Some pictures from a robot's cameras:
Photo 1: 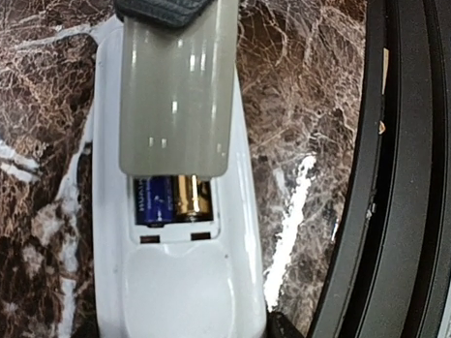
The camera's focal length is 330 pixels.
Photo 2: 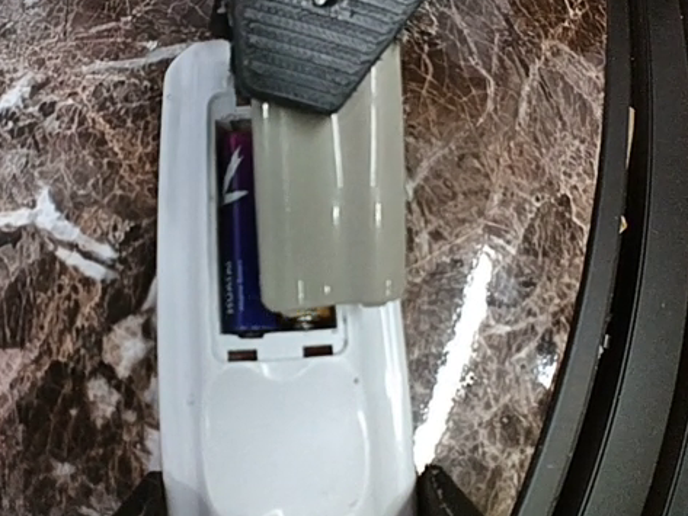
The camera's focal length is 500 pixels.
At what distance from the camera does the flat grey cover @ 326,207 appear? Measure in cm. about 7.4 cm
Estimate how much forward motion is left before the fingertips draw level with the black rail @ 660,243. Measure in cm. about 4.3 cm
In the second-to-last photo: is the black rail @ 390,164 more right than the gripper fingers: yes
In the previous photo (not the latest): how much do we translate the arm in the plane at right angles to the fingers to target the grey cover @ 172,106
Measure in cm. left by 0.4 cm / up by 7.0 cm
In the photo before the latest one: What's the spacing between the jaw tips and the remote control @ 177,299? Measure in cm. about 2.0 cm
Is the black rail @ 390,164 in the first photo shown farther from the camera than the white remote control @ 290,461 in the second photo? yes
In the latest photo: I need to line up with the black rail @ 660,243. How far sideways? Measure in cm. right by 10.7 cm
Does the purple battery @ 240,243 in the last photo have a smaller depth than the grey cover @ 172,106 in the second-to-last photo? no
